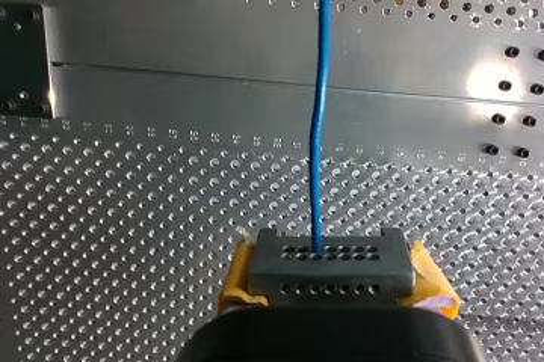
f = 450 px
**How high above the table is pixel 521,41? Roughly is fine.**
0 millimeters

